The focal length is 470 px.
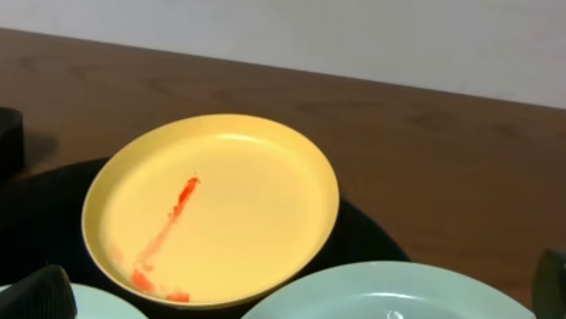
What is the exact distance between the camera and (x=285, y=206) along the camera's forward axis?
35.2cm

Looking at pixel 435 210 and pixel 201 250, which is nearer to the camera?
pixel 201 250

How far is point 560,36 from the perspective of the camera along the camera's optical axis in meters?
0.528

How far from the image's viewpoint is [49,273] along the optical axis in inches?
3.76

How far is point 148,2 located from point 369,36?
0.305 m

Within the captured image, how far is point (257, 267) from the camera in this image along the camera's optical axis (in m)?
0.309

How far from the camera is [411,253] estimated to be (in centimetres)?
35.1

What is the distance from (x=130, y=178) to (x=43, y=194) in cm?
6.8

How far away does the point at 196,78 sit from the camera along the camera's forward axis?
59.1 cm

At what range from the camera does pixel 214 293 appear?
296mm

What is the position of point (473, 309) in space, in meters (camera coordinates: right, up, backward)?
(0.114, -0.089, -0.282)

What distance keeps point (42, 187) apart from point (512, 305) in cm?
34.3

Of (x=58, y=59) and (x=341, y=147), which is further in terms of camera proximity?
(x=58, y=59)

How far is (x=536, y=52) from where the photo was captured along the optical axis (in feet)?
1.786

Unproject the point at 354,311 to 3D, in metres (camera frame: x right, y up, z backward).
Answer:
(0.042, -0.089, -0.283)

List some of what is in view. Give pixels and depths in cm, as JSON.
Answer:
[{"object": "yellow plate", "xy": [210, 207], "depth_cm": 34.9}]

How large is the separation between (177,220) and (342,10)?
1.176ft

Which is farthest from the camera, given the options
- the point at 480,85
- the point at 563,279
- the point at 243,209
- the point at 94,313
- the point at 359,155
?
the point at 480,85
